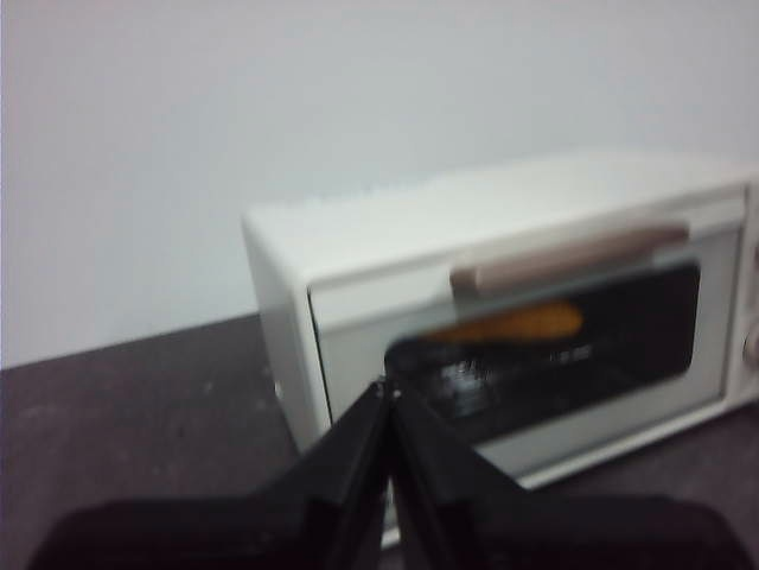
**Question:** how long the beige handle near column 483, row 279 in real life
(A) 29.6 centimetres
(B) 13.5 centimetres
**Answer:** B

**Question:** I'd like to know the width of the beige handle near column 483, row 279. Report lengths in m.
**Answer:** 0.015 metres

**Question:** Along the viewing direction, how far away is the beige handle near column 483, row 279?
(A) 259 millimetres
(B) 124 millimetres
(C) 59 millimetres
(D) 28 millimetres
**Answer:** A

